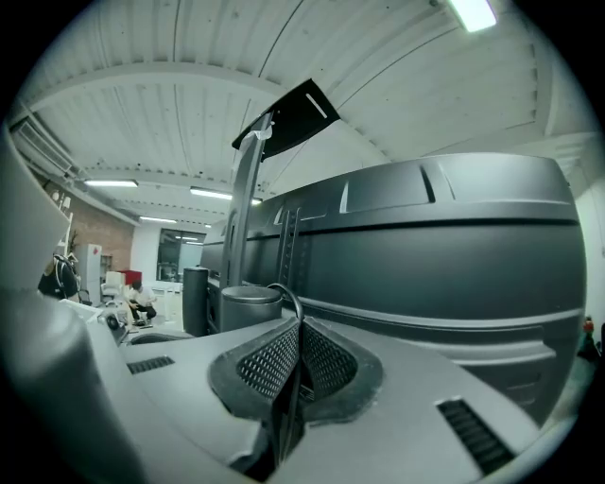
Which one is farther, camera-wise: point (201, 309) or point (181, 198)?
point (181, 198)

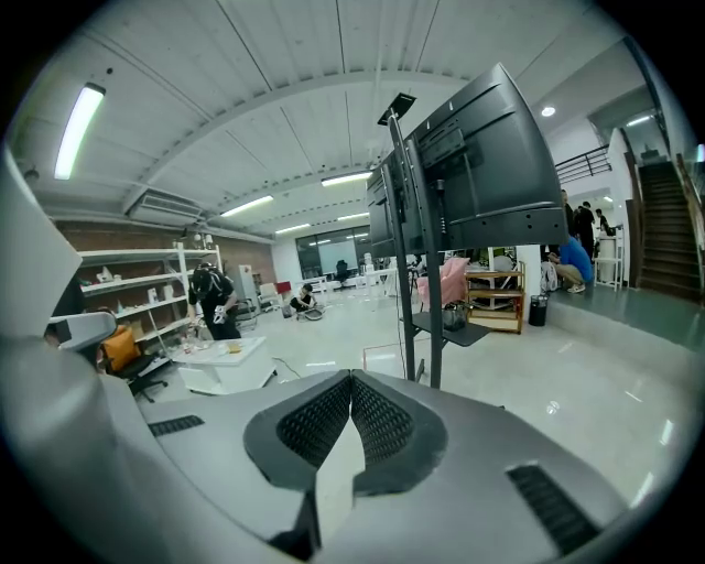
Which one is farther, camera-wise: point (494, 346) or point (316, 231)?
point (316, 231)

